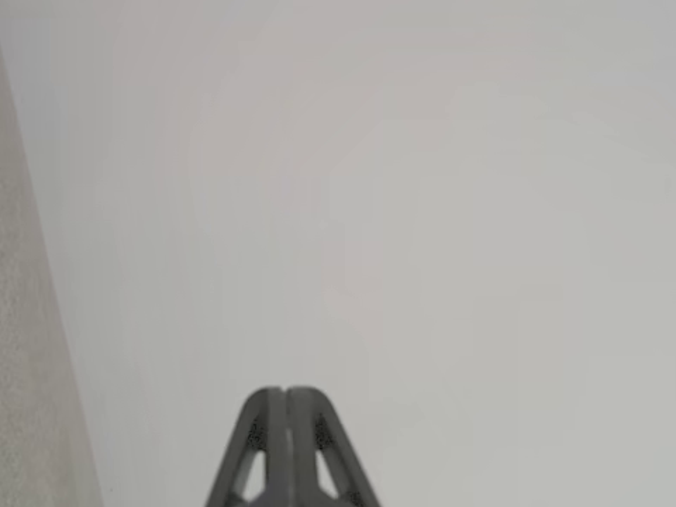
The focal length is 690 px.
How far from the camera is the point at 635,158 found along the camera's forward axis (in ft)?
1.793

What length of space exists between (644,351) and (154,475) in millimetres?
506

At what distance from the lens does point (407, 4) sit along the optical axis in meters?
0.504

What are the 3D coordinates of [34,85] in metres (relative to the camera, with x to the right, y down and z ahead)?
(-0.237, -0.132, 0.536)

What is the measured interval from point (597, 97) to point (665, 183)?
9.0cm

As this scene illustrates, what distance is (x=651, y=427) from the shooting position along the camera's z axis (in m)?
0.672

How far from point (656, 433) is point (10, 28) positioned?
0.668 meters

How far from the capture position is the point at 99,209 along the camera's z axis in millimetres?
577

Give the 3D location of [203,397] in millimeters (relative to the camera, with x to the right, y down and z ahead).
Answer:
(-133, 143, 675)

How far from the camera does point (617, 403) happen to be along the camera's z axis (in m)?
0.658

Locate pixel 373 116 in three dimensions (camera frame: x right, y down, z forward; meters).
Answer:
(0.027, -0.104, 0.537)

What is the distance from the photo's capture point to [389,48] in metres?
0.516

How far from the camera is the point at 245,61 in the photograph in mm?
519

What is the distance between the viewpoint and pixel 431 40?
1.686 feet

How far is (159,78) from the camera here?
526mm
